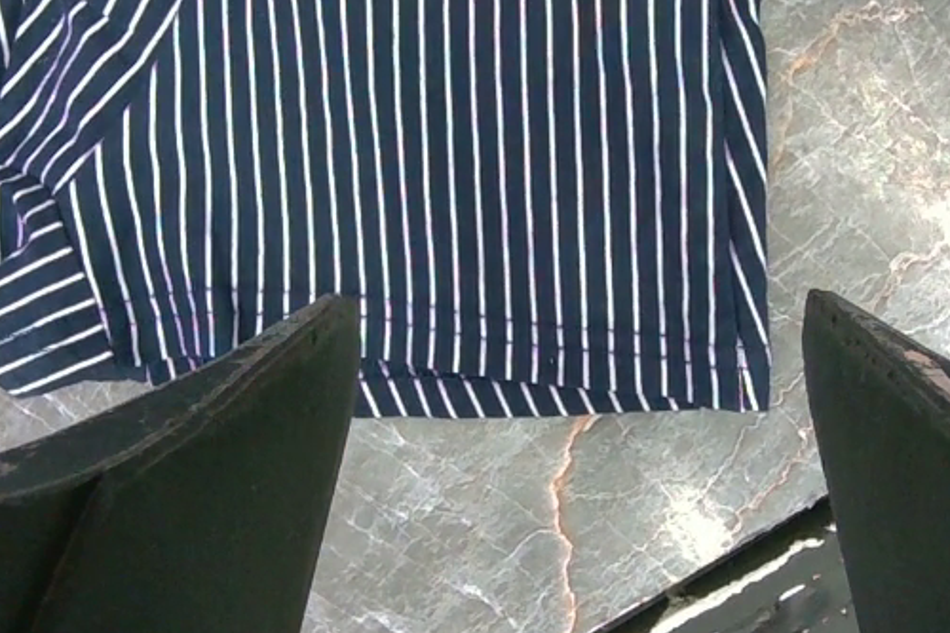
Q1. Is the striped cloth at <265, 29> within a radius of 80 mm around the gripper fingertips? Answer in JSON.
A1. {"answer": false}

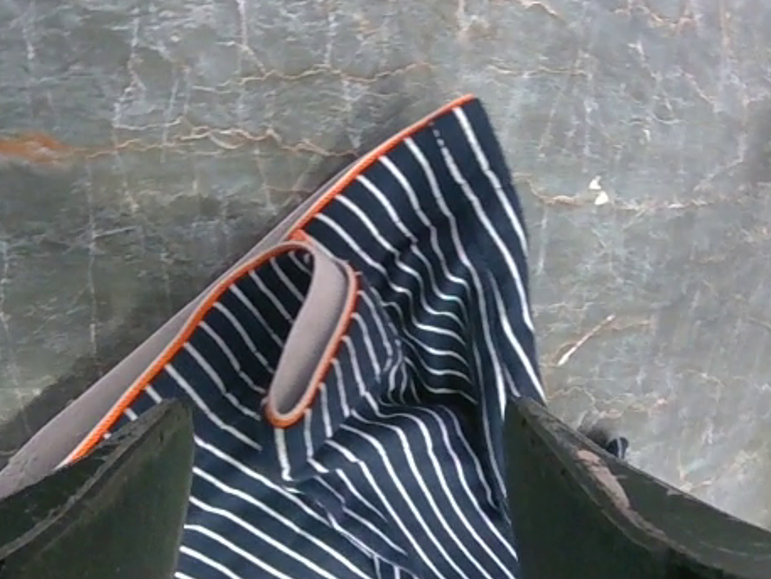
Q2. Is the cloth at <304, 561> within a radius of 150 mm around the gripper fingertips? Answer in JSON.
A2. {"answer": true}

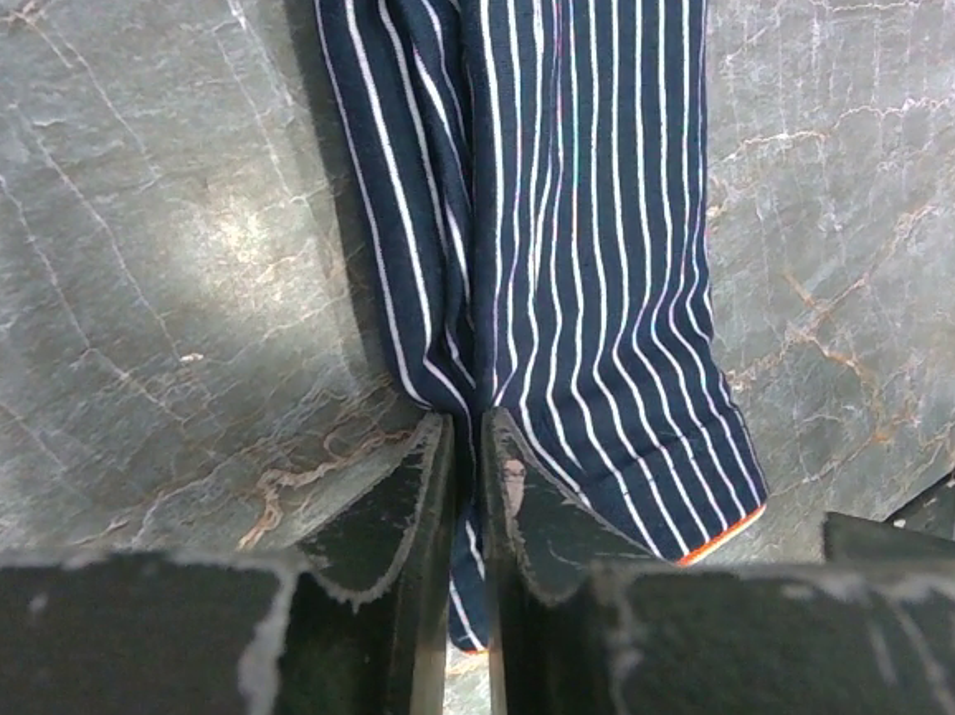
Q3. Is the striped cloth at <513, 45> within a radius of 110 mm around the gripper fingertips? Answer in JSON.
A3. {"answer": true}

